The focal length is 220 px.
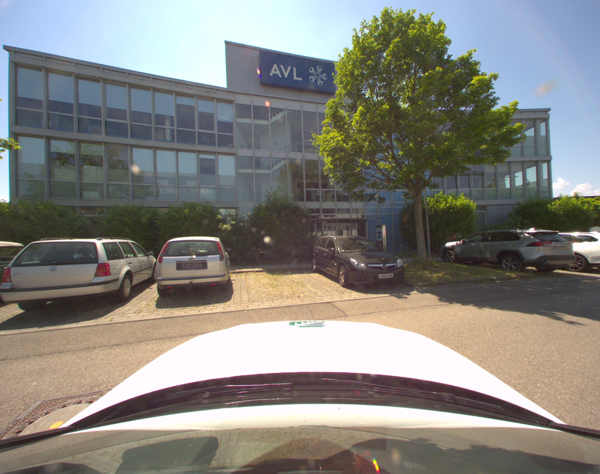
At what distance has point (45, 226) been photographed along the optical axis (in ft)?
28.8

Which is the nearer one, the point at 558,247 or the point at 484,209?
the point at 558,247

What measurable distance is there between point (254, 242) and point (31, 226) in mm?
8427

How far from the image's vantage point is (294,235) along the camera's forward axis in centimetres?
1204

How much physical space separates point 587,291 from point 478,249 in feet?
12.5

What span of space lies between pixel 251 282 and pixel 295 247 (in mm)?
5231

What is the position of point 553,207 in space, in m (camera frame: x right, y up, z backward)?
(16.75, 1.89, -15.10)

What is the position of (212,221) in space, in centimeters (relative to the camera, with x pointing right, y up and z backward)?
(-444, 69, -1089)

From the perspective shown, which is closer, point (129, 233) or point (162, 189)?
point (129, 233)

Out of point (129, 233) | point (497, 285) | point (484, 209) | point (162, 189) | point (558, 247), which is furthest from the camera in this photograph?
point (484, 209)

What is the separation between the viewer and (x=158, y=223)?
10.2 m

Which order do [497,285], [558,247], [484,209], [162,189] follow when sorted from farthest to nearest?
[484,209]
[162,189]
[558,247]
[497,285]

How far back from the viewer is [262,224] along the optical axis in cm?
1168

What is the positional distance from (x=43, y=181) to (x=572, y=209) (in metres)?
31.5

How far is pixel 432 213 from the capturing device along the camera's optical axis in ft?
45.3

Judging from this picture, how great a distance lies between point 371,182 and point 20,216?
553 inches

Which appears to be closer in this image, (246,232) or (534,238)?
(534,238)

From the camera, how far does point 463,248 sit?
10322mm

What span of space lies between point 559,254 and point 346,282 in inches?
298

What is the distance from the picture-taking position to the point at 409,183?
9.39 meters

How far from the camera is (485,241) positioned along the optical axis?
9382mm

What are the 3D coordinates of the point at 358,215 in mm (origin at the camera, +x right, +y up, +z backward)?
(4356, 1587, -17854)

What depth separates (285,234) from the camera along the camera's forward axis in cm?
1178
